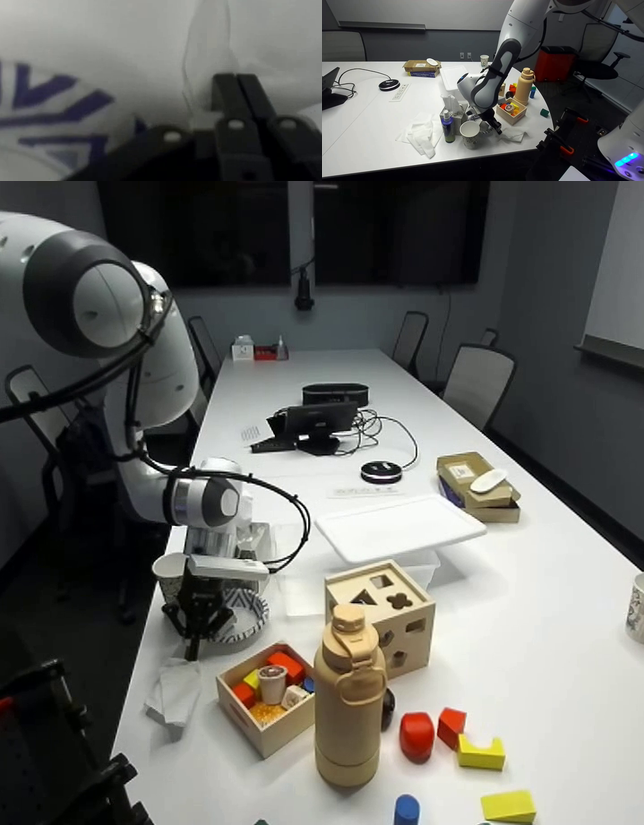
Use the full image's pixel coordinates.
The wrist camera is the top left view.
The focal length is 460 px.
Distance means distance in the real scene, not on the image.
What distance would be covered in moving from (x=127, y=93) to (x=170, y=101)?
18 mm

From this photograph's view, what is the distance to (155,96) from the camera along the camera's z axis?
0.559 feet

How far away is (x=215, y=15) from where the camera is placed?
0.174 m

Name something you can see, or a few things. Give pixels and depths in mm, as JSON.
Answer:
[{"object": "crumpled white napkin", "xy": [303, 10], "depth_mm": 177}]

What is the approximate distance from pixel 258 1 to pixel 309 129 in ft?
0.214

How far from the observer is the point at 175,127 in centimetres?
12.5

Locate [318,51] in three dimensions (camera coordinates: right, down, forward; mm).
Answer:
(61, -15, 179)

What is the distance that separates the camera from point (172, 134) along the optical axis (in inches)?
4.79

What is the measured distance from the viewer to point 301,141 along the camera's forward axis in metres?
0.122

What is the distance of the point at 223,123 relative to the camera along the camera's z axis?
130 millimetres

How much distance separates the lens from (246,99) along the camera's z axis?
0.486 feet

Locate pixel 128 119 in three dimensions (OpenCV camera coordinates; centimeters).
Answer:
(-1.2, 1.0, 16.6)

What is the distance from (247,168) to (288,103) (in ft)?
0.275

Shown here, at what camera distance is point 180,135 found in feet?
0.402

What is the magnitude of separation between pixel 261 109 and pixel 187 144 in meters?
0.033
